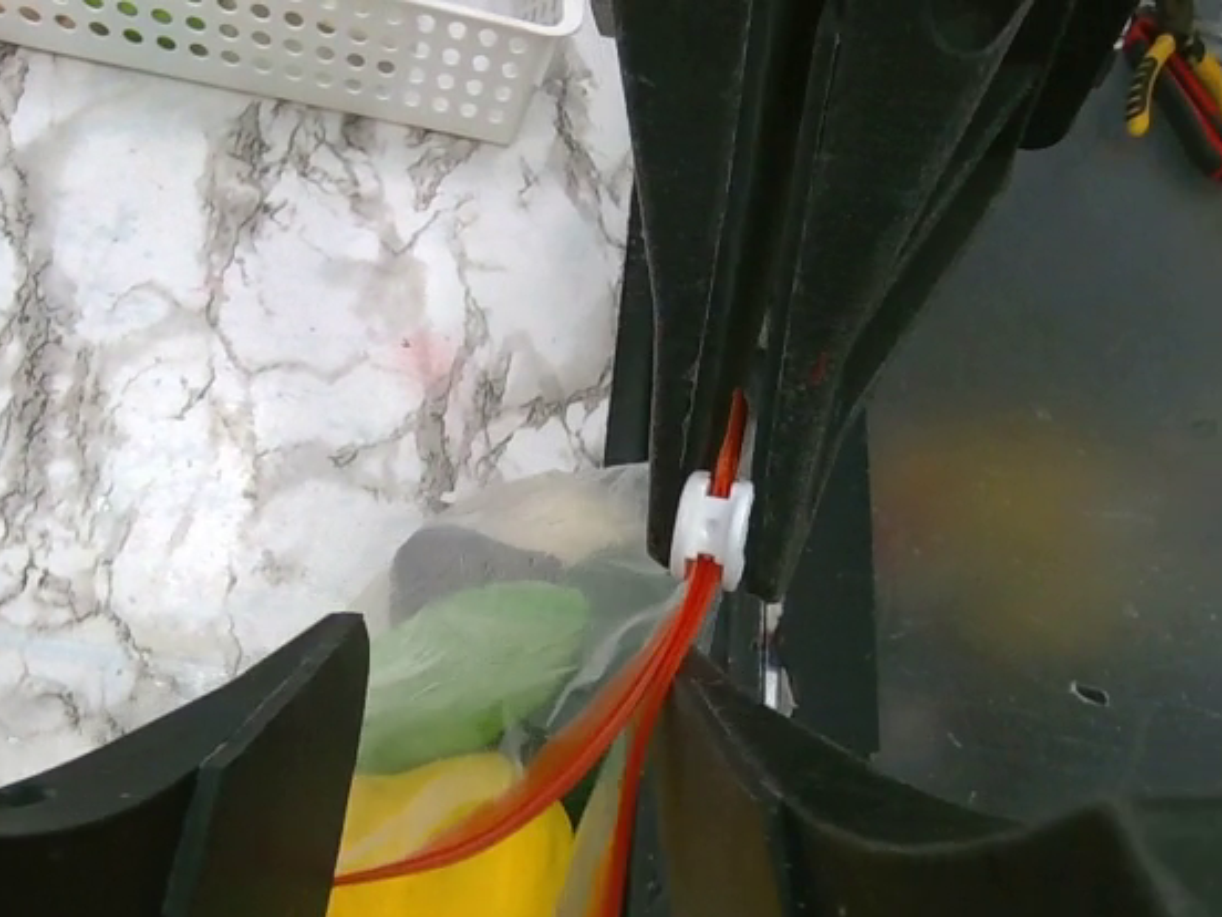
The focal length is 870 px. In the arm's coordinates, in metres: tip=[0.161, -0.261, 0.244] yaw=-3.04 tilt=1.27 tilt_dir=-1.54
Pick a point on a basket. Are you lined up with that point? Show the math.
Basket: pixel (266, 47)
Where the gripper would land if it went straight down: (382, 793)
Offset right in the image ≈ -0.084 m
Offset up in the image ≈ 0.339 m
Image right, in the arm's axes = (cos(yaw), sin(yaw)) = (cos(-3.04), sin(-3.04)) = (-0.995, -0.101)
Image up, in the arm's axes = (-sin(yaw), cos(yaw)) = (0.101, -0.995)
Move = offset right × image right + offset up × image up = -0.084 × (-0.995, -0.101) + 0.339 × (0.101, -0.995) = (0.118, -0.329) m
New position = tip + move = (0.161, -0.261) + (0.118, -0.329) = (0.279, -0.590) m
Distance to move = √(0.118² + (-0.329)²) = 0.350 m
Lined up (within 0.02 m)? 0.350 ≥ 0.02, so no
